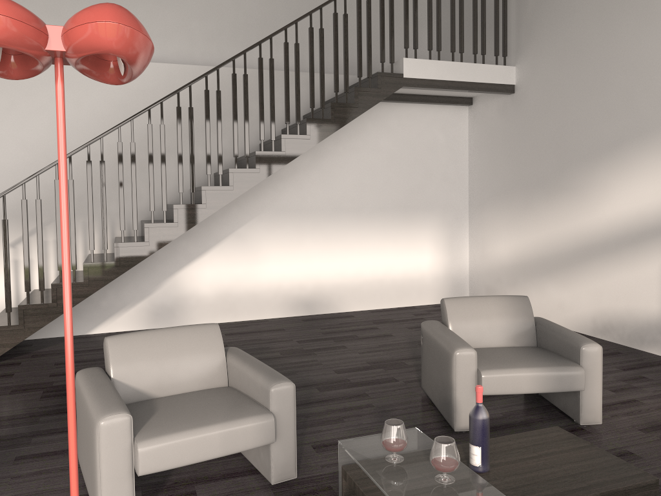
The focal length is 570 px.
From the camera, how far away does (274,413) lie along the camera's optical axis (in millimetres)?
2820

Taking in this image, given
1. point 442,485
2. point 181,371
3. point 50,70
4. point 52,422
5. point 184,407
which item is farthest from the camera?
point 50,70

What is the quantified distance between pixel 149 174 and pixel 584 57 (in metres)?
4.52

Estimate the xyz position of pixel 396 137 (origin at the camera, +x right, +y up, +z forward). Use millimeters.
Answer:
(864, 1148, 7468)

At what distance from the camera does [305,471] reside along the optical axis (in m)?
3.04

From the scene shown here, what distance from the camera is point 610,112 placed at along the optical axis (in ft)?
18.2

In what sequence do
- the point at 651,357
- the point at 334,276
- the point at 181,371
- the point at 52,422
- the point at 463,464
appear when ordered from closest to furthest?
the point at 463,464 → the point at 181,371 → the point at 52,422 → the point at 651,357 → the point at 334,276

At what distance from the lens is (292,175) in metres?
7.00

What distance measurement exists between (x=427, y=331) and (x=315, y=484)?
4.82 ft

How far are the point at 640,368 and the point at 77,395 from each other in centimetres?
428

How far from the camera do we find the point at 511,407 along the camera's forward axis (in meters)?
3.91

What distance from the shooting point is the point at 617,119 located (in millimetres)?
5483

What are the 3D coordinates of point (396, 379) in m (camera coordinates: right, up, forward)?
(0.52, -1.22, 4.56)

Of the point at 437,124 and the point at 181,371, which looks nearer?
the point at 181,371

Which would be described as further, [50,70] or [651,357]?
[50,70]

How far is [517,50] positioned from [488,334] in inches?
163

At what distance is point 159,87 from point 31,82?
4.22 feet

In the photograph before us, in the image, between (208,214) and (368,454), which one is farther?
(208,214)

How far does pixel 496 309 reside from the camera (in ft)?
13.5

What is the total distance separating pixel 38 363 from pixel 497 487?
435 centimetres

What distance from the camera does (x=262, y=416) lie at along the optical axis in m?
2.74

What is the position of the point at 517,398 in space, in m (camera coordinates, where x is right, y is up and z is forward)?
(1.33, -1.23, 4.08)

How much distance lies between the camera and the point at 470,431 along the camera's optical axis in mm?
2482
